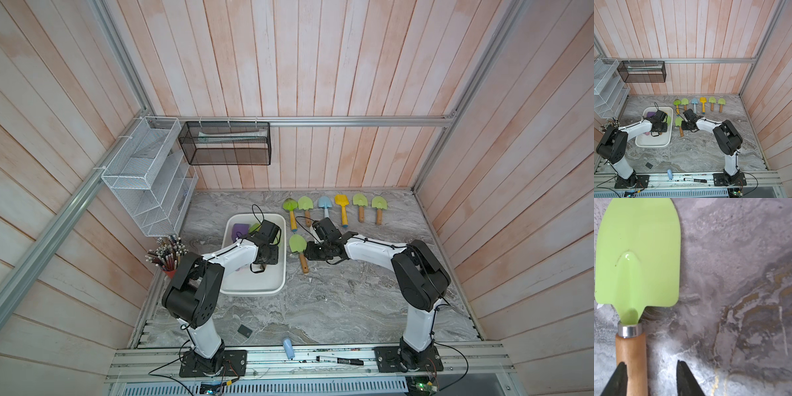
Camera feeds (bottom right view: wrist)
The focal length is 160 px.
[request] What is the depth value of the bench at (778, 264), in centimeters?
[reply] 10.7
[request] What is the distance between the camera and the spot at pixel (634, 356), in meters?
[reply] 0.106
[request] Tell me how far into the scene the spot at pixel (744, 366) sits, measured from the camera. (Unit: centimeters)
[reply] 11.7
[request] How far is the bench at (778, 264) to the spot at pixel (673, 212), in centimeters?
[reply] 7.3
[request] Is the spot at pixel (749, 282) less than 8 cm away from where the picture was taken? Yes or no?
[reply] No.
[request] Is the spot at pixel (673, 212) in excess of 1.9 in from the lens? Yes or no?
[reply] Yes.
